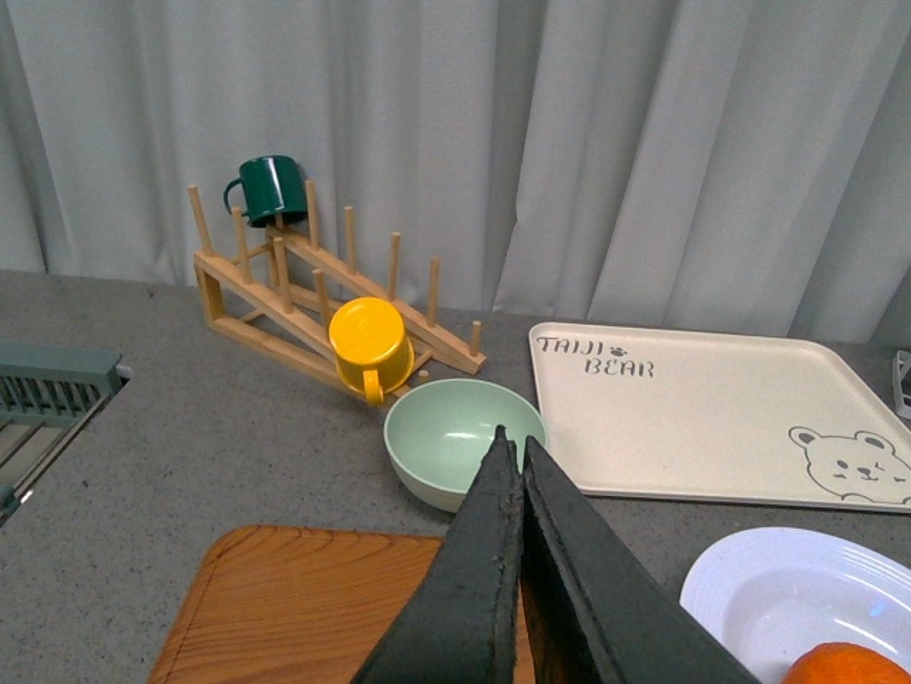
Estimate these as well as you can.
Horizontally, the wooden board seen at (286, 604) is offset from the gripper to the left.
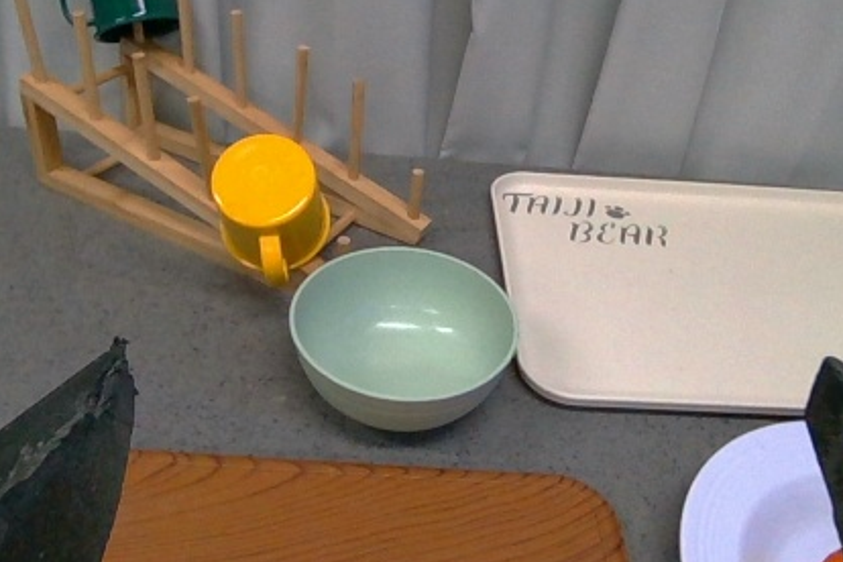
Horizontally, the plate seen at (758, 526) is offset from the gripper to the right.
